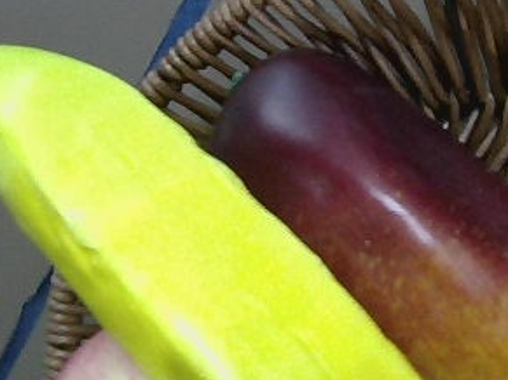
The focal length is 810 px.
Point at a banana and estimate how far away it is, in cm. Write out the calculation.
Location: (233, 319)
Edges: (136, 363), (292, 235)
Size in the image = √((292 - 136)² + (363 - 235)²) = 202 px
Real size ≈ 3.6 cm
Depth = focal length × real size / size in the image = 810 × 3.6 / 202 = 14.4 cm
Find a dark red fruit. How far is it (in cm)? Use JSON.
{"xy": [442, 250], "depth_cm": 15.9}
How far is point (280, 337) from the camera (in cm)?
13.5
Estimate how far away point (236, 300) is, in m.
0.138
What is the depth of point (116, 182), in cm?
14.8
